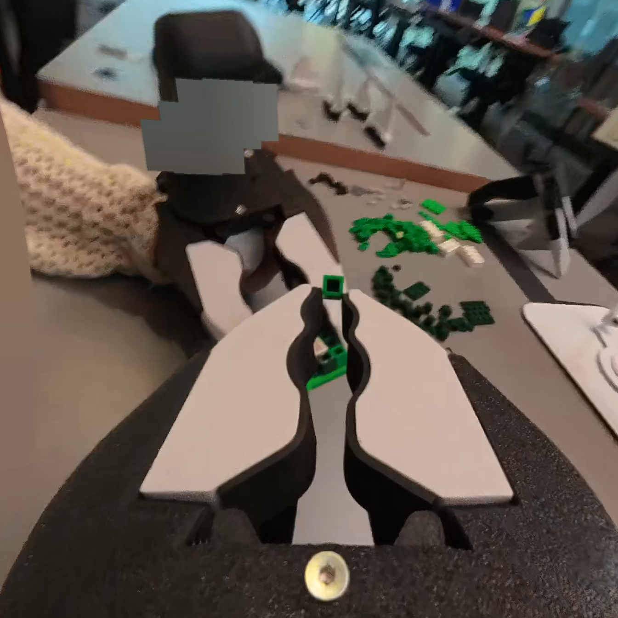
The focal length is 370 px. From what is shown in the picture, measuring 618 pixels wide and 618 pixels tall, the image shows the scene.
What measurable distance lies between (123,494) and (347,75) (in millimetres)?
1078

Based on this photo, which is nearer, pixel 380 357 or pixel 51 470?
pixel 380 357

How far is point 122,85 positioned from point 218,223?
41.7 centimetres

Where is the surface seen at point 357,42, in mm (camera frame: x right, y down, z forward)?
(186, -969, 1378)

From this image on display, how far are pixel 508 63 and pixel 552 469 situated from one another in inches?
140.44

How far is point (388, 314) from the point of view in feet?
0.36

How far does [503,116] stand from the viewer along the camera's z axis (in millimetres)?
3931

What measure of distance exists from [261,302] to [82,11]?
3.81m

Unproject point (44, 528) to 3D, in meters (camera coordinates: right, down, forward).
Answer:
(-0.041, 0.034, 0.059)

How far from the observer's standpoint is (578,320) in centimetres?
41.5

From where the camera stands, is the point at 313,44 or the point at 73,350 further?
the point at 313,44

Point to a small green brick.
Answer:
(332, 286)

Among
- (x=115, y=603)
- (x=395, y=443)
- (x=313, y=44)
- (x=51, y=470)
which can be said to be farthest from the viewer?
(x=313, y=44)

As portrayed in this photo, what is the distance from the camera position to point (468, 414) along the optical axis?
0.247ft

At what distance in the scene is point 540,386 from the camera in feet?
1.07

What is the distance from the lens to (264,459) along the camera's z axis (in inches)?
2.68

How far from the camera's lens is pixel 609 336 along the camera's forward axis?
0.40 m

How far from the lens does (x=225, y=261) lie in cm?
21.6
